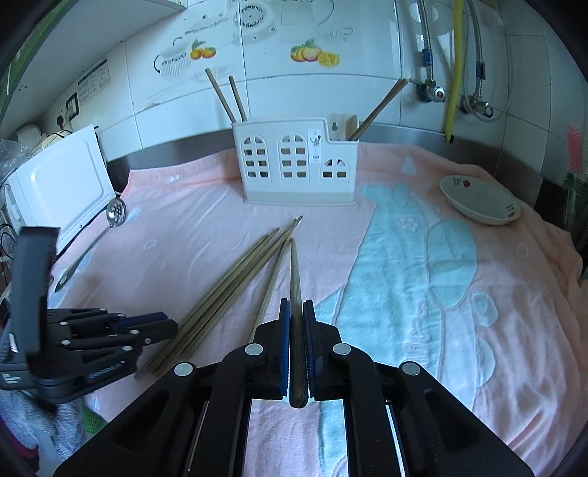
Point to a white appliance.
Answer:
[63,183]

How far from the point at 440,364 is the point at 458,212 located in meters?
0.297

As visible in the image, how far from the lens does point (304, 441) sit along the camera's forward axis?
0.117m

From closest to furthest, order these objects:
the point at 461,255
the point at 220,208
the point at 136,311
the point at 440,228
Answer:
the point at 136,311 → the point at 461,255 → the point at 440,228 → the point at 220,208

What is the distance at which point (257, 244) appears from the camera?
0.293 meters

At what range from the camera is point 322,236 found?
29.8 cm

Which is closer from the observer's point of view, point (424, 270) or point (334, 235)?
point (424, 270)

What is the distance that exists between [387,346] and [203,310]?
181mm

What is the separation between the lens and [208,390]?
61 millimetres

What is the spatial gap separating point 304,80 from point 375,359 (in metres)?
0.488

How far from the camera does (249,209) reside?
1.202 feet

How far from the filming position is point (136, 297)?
22.9 cm

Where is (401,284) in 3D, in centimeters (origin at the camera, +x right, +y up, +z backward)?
(11.7, -3.8, -22.2)

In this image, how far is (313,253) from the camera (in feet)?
0.893

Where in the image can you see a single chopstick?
[295, 271]

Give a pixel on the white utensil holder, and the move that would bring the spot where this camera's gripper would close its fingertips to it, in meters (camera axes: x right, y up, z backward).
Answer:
[298, 164], offset (0.006, 0.165, -0.196)

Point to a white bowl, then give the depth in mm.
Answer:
(481, 201), 334 mm

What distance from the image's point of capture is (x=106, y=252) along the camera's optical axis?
303 mm

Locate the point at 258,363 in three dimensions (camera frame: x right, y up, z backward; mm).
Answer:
(-12, -38, -68)

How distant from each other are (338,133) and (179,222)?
310mm
